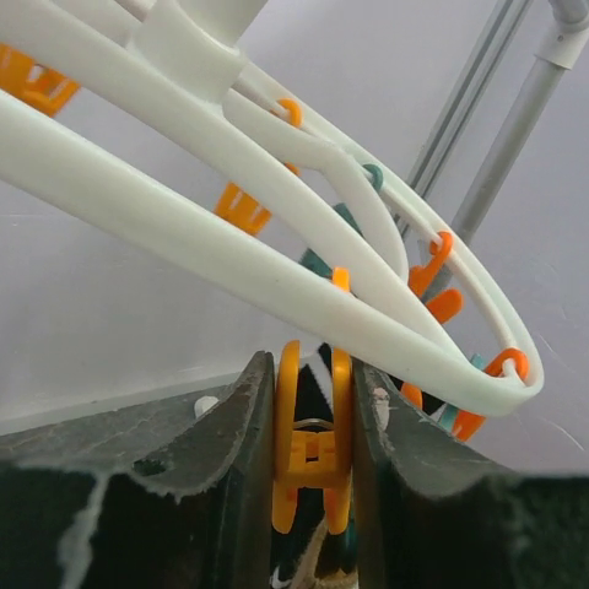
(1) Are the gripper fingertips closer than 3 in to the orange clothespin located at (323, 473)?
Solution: yes
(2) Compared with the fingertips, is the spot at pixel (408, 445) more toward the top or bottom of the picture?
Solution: bottom
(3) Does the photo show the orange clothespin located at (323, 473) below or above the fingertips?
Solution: below
